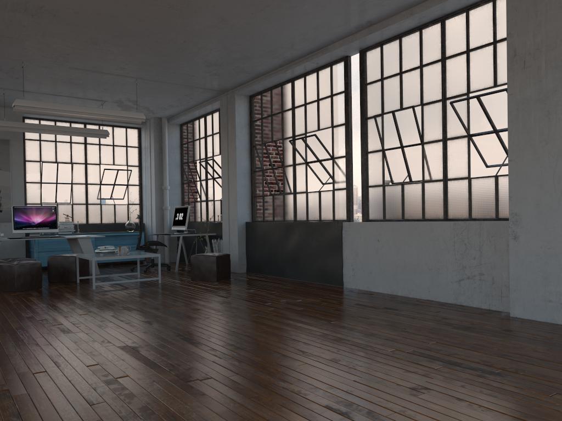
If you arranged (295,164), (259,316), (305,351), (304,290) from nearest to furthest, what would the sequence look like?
(305,351) → (259,316) → (304,290) → (295,164)

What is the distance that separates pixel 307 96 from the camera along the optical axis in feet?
24.4

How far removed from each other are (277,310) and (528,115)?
3.00 meters

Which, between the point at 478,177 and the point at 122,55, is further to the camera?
the point at 122,55

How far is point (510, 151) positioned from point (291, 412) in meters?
3.36

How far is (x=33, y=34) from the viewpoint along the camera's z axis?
5.96 m

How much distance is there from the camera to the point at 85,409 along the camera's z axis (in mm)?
2476

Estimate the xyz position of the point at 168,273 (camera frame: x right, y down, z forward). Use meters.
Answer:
(-2.03, 0.89, 8.80)

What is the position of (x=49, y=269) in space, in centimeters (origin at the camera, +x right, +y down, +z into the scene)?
(-368, 73, 773)

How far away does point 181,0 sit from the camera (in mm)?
5101

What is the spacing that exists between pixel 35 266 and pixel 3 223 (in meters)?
3.37

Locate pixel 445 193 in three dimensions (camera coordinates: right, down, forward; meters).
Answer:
(1.84, -0.34, 5.43)

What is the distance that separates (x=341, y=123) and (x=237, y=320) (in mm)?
3478

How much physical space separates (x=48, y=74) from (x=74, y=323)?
4.73 meters

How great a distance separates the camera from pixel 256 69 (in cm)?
753

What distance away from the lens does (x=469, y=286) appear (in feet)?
16.7

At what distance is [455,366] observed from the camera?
3065 millimetres

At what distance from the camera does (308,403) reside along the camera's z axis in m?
2.49

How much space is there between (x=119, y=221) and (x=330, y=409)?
32.1 feet

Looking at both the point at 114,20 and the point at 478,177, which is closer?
the point at 478,177

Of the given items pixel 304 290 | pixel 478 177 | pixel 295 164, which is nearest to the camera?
pixel 478 177

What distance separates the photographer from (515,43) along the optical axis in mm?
4436

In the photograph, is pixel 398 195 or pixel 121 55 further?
pixel 121 55
